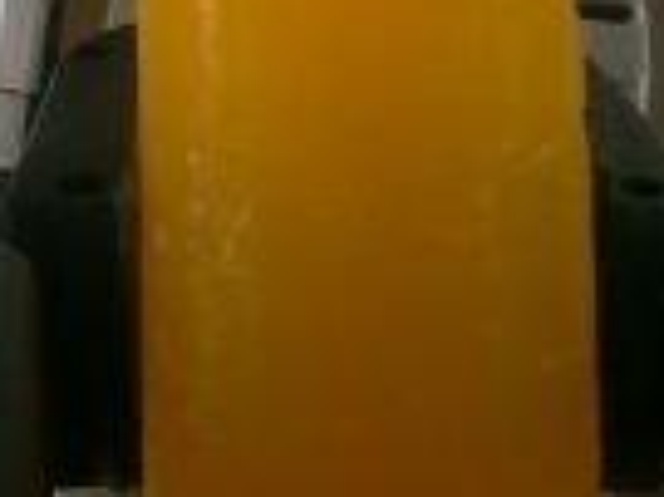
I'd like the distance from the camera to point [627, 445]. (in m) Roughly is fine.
About 0.09 meters
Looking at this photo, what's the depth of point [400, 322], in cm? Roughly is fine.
About 8 centimeters
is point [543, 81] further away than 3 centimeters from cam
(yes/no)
Yes
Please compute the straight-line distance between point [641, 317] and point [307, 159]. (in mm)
About 29 millimeters
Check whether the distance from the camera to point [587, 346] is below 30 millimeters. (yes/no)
No
